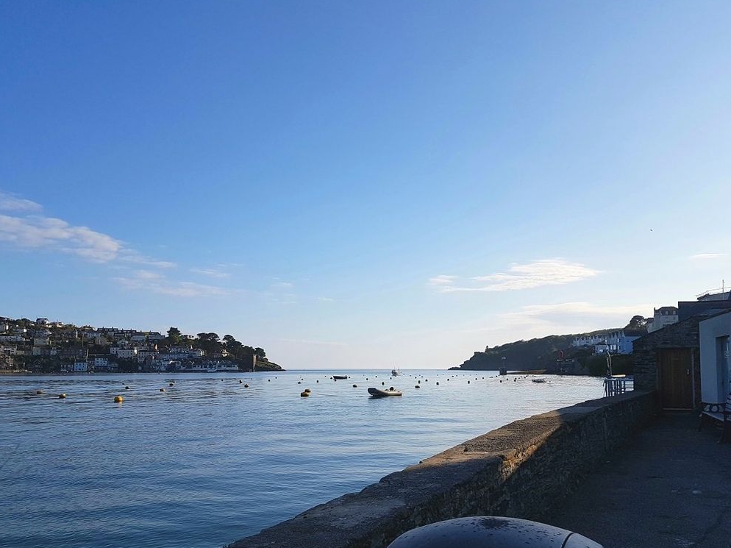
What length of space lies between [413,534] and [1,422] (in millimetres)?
40608

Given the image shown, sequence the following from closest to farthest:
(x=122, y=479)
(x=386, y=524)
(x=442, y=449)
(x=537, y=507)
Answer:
(x=386, y=524) → (x=537, y=507) → (x=122, y=479) → (x=442, y=449)

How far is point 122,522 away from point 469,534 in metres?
12.7

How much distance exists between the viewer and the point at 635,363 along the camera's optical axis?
1882 cm

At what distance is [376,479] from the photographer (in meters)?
16.1

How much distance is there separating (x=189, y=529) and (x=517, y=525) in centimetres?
1137

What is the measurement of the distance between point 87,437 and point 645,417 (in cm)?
2514

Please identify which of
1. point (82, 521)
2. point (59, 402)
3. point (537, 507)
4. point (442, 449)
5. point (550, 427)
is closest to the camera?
point (537, 507)

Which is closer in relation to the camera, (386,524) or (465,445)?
(386,524)

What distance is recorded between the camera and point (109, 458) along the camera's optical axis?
21846 mm

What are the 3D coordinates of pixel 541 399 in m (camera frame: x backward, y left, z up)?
(-53.89, -16.41, -11.67)

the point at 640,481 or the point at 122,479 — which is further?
the point at 122,479

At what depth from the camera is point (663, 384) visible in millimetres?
18585

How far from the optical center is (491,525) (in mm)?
2263

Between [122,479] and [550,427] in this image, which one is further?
[122,479]

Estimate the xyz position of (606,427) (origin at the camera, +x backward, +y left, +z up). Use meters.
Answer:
(-10.56, -4.40, -2.81)

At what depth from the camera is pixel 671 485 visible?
828 cm

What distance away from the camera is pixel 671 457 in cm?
1047

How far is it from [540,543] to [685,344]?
18.7 m

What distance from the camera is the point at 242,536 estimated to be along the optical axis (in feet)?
37.0

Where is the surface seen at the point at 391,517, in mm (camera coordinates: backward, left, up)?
(-3800, -172, -1598)

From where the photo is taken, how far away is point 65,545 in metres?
11.2

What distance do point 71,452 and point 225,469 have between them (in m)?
8.52
